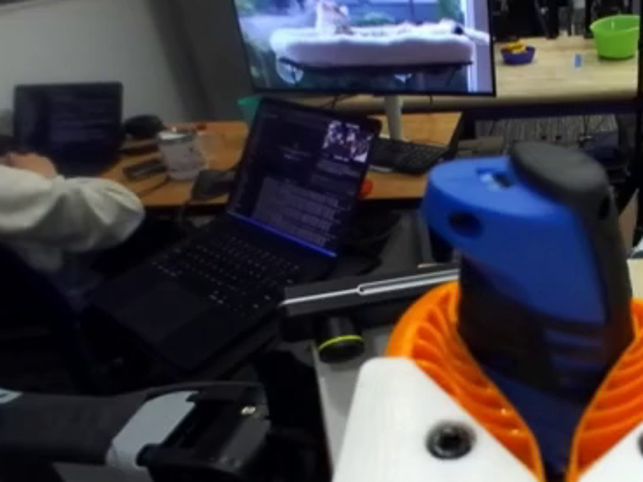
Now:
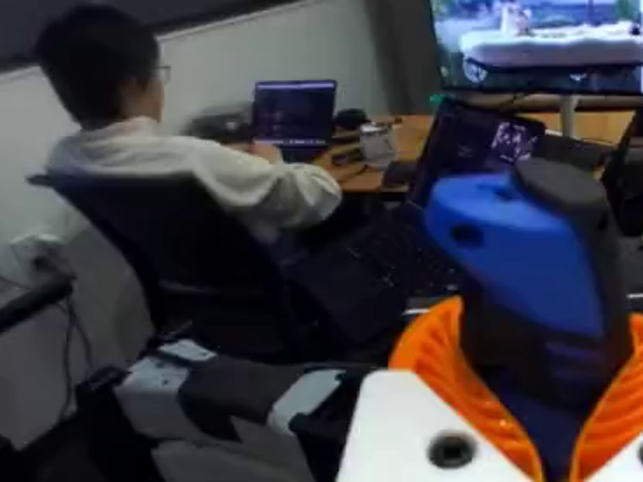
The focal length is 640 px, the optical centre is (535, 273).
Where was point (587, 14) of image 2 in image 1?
[408, 13]
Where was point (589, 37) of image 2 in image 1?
[412, 36]
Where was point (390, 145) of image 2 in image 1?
[198, 153]
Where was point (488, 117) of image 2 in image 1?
[316, 117]
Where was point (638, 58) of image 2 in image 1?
[463, 58]
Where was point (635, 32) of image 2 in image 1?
[458, 31]
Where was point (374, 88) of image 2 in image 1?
[166, 92]
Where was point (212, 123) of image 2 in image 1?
out of view
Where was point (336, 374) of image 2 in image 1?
[187, 396]
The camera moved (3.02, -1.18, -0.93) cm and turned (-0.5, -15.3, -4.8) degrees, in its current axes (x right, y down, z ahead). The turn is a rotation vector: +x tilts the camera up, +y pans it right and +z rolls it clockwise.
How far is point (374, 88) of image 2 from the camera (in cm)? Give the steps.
In image 1: (166, 92)
Lens distortion: small
Corrected for the turn = (166, 92) rotated by (0.5, 15.3, 4.8) degrees = (381, 84)
Disparity in x = 381 − 374 = 7 px, too small to triangulate
Estimated depth ≈ 328.0 cm
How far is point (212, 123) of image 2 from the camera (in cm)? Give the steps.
In image 1: out of view, so can't triangulate
Estimated depth ≈ 226.7 cm
